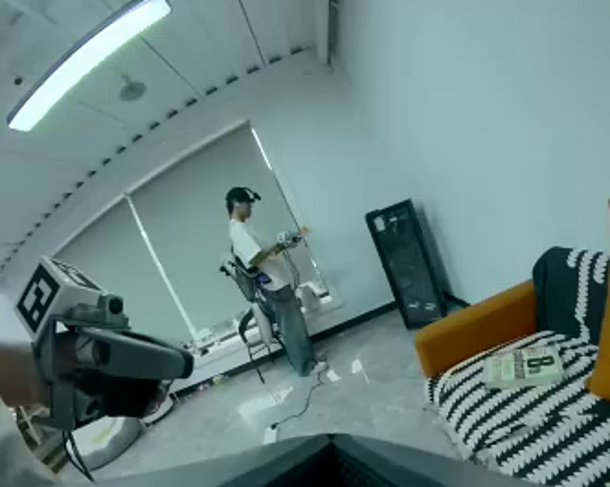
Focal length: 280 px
Could you estimate how far the spot at pixel column 342, row 359 is from the camera? Use metres. around 2.29 m
Roughly how far is the spot at pixel column 109, row 464 from the spot at pixel column 583, row 432 in the actual scene? Use metres. around 3.68 m
Along the viewing direction, how far away is the spot at pixel column 436, row 289? Use metres. around 2.01 m
distance from camera to the spot at pixel column 236, row 90? Use metres. around 3.05 m
If I'm looking through this camera, how far away is the spot at pixel column 583, row 432? Use metres. around 0.34 m
